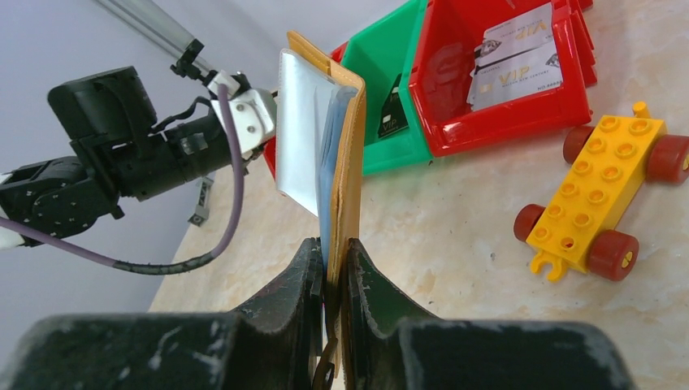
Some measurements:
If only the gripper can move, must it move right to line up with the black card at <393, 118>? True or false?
true

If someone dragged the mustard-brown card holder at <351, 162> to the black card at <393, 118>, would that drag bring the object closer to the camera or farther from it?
farther

